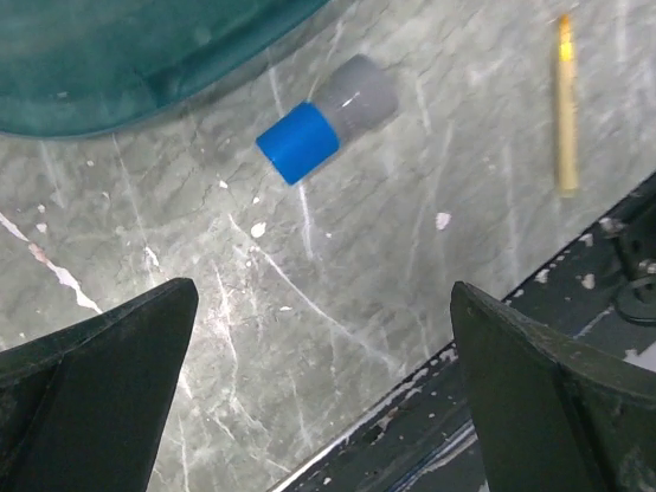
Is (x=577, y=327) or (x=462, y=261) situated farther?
(x=577, y=327)

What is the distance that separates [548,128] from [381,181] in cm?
11.3

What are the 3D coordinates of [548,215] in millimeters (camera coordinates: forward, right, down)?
(292, 141, -19)

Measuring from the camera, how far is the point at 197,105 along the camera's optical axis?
8.37 inches

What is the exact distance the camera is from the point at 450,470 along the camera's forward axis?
317 mm

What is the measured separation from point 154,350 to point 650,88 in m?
0.333

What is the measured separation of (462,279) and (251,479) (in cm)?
17.3

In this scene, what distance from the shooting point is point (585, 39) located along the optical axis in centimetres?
26.6

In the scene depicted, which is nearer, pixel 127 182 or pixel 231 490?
pixel 127 182

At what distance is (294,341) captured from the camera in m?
0.260

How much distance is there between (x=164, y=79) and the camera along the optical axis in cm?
20.6

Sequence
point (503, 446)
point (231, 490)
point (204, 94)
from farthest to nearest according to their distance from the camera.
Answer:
point (231, 490)
point (204, 94)
point (503, 446)

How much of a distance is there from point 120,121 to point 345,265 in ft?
0.432

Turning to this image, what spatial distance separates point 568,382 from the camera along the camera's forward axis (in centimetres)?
7.9

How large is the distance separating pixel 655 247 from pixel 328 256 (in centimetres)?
23.5

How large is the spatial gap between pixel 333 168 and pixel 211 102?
68mm

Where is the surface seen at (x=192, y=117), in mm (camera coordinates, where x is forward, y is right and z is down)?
(214, -62, -59)

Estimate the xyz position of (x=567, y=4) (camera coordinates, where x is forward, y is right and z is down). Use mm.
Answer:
(256, 137, -139)

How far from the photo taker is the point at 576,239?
0.304m

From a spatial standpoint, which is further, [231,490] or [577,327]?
[577,327]

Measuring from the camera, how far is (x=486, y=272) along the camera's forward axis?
0.288 metres

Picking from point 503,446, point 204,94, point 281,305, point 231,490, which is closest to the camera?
point 503,446

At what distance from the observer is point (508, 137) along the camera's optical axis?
0.267 metres
